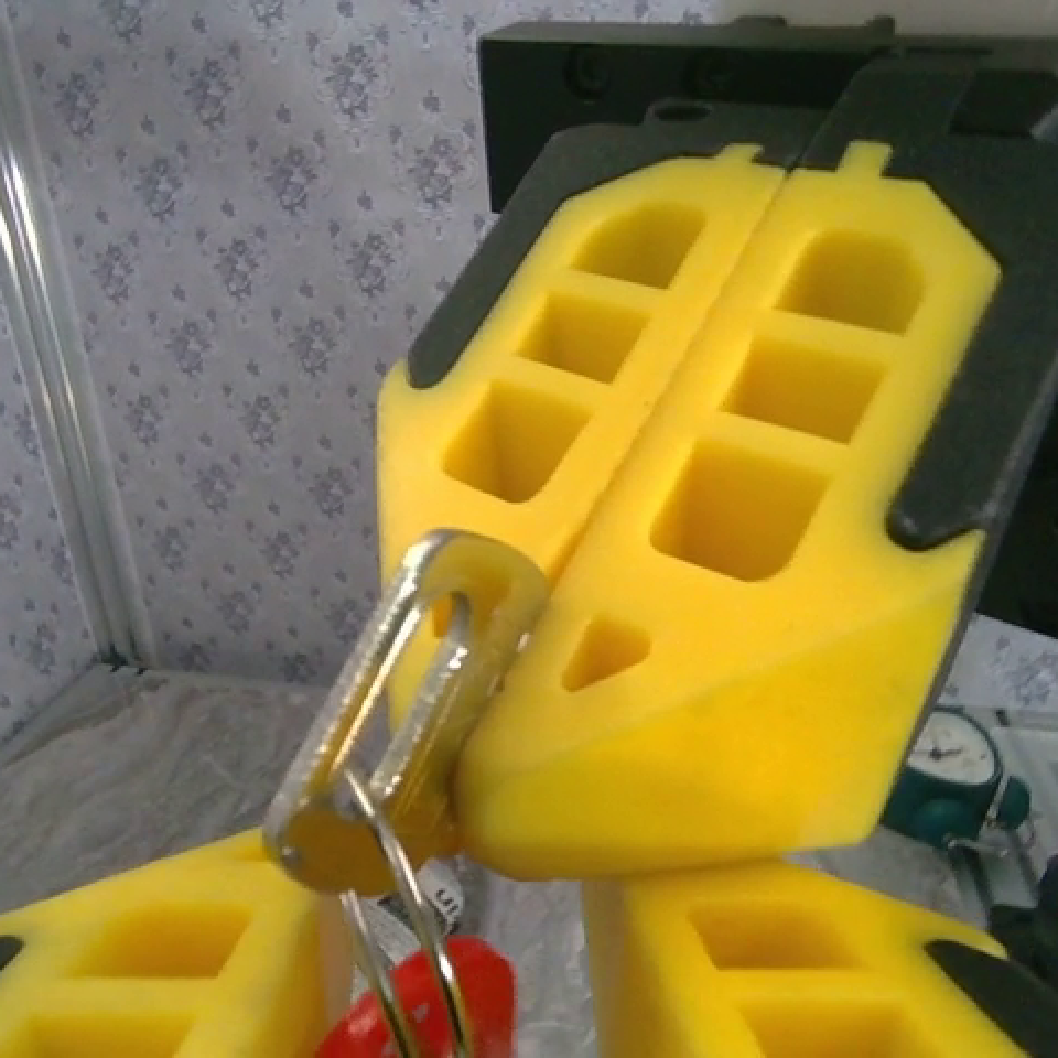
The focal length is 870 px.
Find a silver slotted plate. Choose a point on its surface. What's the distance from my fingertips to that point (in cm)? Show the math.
Where the fingertips would meet: pixel (470, 855), depth ≈ 9.3 cm
Silver slotted plate: pixel (479, 583), depth ≈ 5.6 cm
Ahead = object depth - fingertip depth = 5.6 - 9.3 = -3.7 cm
Right of the fingertips ≈ 0.0 cm
Down from the fingertips ≈ -3.2 cm
Total distance = √(ahead² + right² + down²) = √((-3.7)² + 0.0² + (-3.2)²) = 4.9 cm
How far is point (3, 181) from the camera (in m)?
0.698
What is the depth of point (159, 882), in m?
0.072
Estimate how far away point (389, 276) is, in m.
0.677
